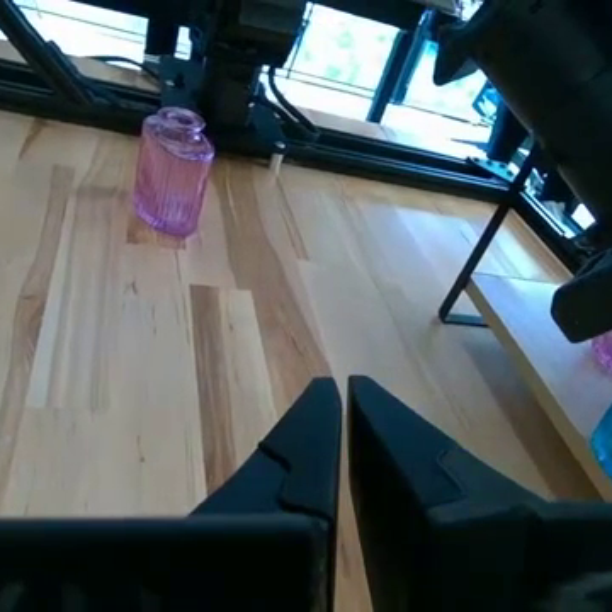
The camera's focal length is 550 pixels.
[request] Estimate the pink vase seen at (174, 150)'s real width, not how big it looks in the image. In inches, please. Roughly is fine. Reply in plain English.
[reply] To fit around the pink vase seen at (174, 150), the fingers should spread 2 in.
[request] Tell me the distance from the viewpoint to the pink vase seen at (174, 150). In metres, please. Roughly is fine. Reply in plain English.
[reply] The range from the camera to the pink vase seen at (174, 150) is 0.39 m.
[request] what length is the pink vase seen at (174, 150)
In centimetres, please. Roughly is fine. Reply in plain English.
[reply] In the real world, the longest dimension of the pink vase seen at (174, 150) is about 9 cm.
